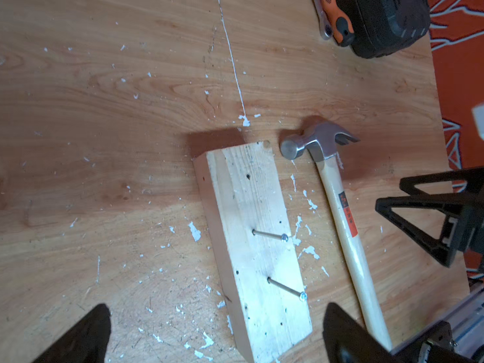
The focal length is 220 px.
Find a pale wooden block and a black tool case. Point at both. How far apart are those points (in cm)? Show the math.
Pale wooden block: at (237, 174), depth ≈ 21.8 cm
Black tool case: at (390, 23), depth ≈ 33.5 cm
Gap in the image plane ≈ 33.0 cm
Depth gap = 33.5 - 21.8 = 11.7 cm
Straight-line distance = √(gap in the image plane² + depth gap²) = √(33.0² + 11.7²) = 35.0 cm
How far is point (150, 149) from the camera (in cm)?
22.3
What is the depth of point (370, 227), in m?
0.369
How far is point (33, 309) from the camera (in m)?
0.174
